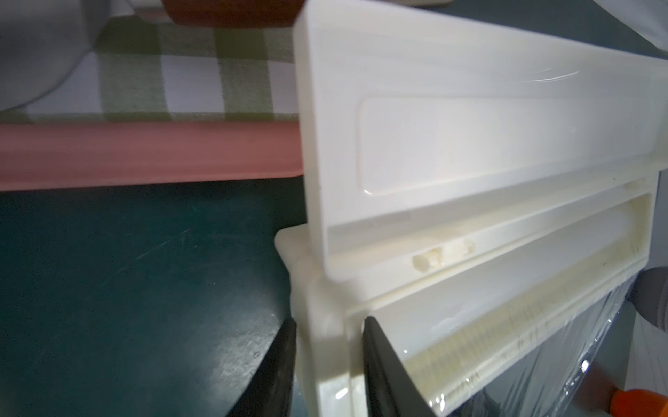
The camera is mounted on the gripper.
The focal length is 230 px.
Operator: Need the left-right offset of the plastic wrap located at 534,390 wrt the fingertips. I need it in inches. Tell me briefly.
Robot: Best guess: 11.1in to the right.
Operator: gripper pushed 10in where it points... still short of the plastic wrap located at 534,390? Answer yes or no.
Robot: no
